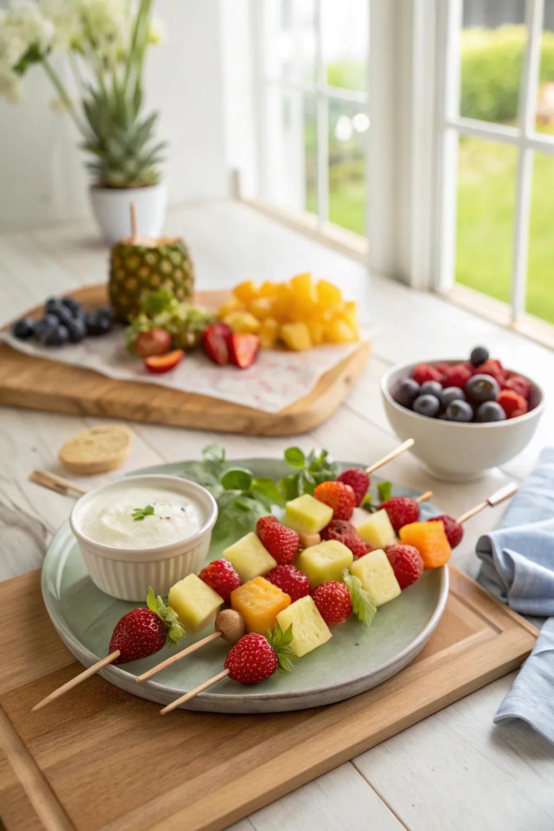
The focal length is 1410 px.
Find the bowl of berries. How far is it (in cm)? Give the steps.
Position in the image: (462, 413)
Endpoints: (384, 403), (538, 421)
Size in pixels = sqrt((538 - 384)^2 + (421 - 403)^2) = 155 px
True size: about 12.0 cm
Distance = focal length * true size / size in pixels = 1410 * 12.0 / 155 = 109.2 cm
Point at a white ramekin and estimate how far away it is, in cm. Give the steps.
Position in the image: (146, 561)
Endpoints: (90, 574), (216, 508)
Size in pixels = sqrt((216 - 90)^2 + (574 - 508)^2) = 142 px
True size: about 9.6 cm
Distance = focal length * true size / size in pixels = 1410 * 9.6 / 142 = 95.3 cm
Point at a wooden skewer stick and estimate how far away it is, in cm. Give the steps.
Position in the image: (77, 680)
Endpoints: (32, 710), (119, 651)
Size in pixels = sqrt((119 - 32)^2 + (710 - 651)^2) = 105 px
True size: about 6.4 cm
Distance = focal length * true size / size in pixels = 1410 * 6.4 / 105 = 85.9 cm
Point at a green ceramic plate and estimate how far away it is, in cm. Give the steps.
Position in the image: (275, 694)
Endpoints: (52, 618), (421, 648)
Size in pixels = sqrt((421 - 52)^2 + (648 - 618)^2) = 370 px
True size: about 24.1 cm
Distance = focal length * true size / size in pixels = 1410 * 24.1 / 370 = 91.8 cm
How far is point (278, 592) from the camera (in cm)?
91.0
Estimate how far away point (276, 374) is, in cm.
133.1
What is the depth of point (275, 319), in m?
1.397
